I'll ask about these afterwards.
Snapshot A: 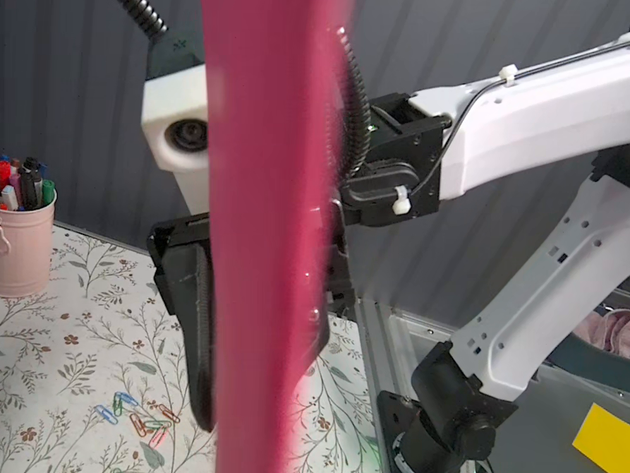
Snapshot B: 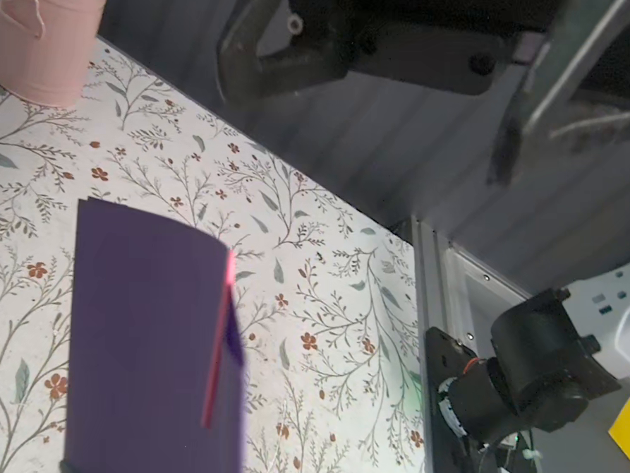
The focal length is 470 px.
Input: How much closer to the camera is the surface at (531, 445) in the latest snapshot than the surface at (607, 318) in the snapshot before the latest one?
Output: 39.8 cm
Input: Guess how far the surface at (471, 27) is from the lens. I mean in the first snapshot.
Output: 66.3 cm
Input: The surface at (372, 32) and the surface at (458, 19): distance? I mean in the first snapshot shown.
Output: 10.3 cm
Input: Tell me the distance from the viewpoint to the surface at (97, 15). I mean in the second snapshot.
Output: 41.8 cm
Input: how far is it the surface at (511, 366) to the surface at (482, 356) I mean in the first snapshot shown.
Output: 2.6 cm
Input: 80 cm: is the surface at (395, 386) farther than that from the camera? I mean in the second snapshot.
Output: no
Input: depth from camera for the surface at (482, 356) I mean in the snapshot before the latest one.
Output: 49.5 cm
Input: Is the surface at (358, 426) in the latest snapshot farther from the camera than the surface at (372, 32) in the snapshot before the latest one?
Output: no
